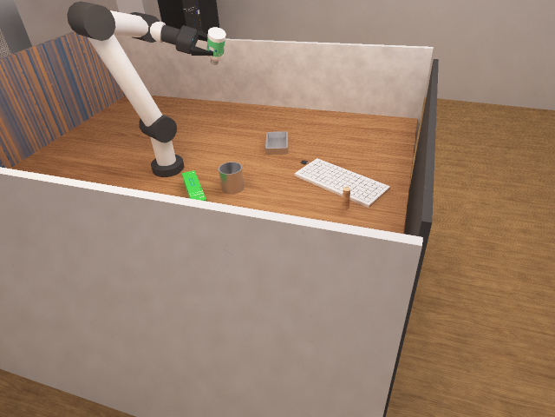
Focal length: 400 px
**Question:** How far away does the bottle located at (216, 44) sit from the point where this was shot, in m? Roughly is fine.
**Answer:** Roughly 1.4 meters

**Question:** How far away does the box located at (193, 186) sit from the point where this was shot, in m? Roughly is fine.
**Answer:** Roughly 1.3 meters

**Question:** Find the distance between the point at (168, 150) and the camera. In m, please. Roughly is fine.
**Answer:** Roughly 1.4 meters

**Question:** Report the depth value at the keyboard located at (341, 178). In m, please. Roughly is fine.
**Answer:** Roughly 1.4 meters

**Question:** Find the depth of the mug located at (231, 181). In m, please. Roughly is fine.
**Answer:** Roughly 1.3 meters

**Question:** What depth does the camera see the point at (9, 358) at, in m? Roughly is fine.
**Answer:** Roughly 1.5 meters

